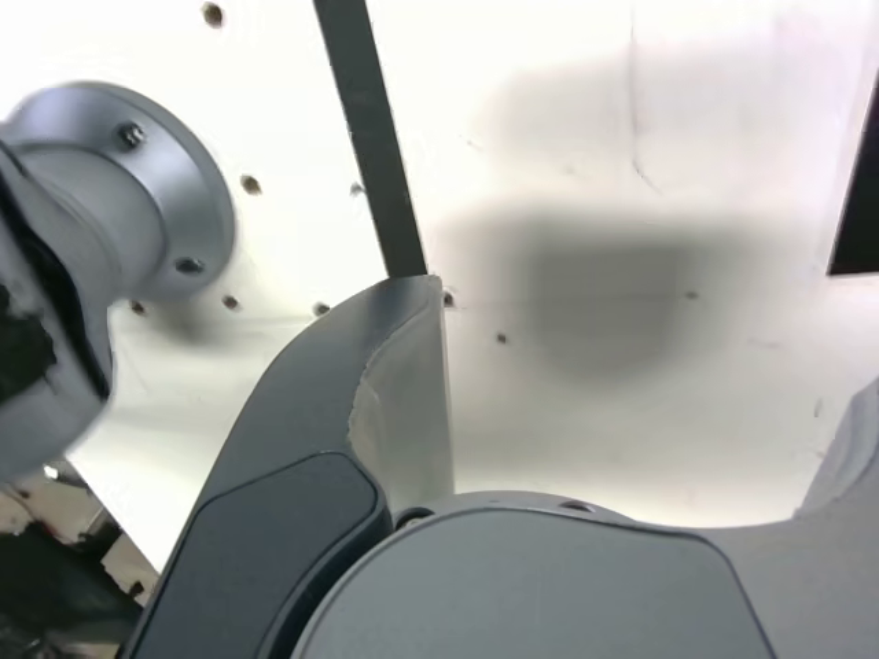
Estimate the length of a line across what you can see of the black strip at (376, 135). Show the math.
Physical span ≈ 1.9 cm
Edges: (352, 141), (395, 131)
Apparent span = sqrt((395 - 352)^2 + (141 - 131)^2) = 44 px
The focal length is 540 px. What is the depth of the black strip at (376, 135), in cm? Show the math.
Depth = focal length * physical span / apparent span = 540 * 1.9 / 44 = 23.3 cm
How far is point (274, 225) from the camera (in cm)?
25.2
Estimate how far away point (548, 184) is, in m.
0.22
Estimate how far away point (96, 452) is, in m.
0.38
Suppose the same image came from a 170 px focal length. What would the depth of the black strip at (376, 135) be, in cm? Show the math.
Depth = focal length * physical span / apparent span = 170 * 1.9 / 44 = 7.3 cm
